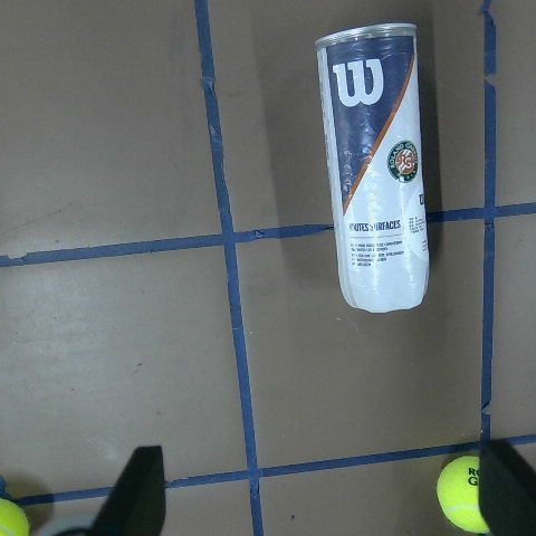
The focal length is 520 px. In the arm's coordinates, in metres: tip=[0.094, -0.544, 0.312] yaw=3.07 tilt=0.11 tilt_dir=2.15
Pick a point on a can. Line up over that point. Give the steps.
Can: pixel (367, 64)
Going straight down, the gripper lands at: (271, 272)
Offset right in the image ≈ 0.067 m
Offset up in the image ≈ 0.163 m
Image right, in the arm's axes = (cos(yaw), sin(yaw)) = (cos(3.07), sin(3.07)) = (-0.997, 0.072)
Image up, in the arm's axes = (-sin(yaw), cos(yaw)) = (-0.072, -0.997)
Move = offset right × image right + offset up × image up = 0.067 × (-0.997, 0.072) + 0.163 × (-0.072, -0.997) = (-0.079, -0.158) m
Target = tip + move = (0.094, -0.544) + (-0.079, -0.158) = (0.015, -0.702) m
Distance to move = √((-0.079)² + (-0.158)²) = 0.177 m
Lined up already (within 0.02 m)? 0.177 ≥ 0.02, so no
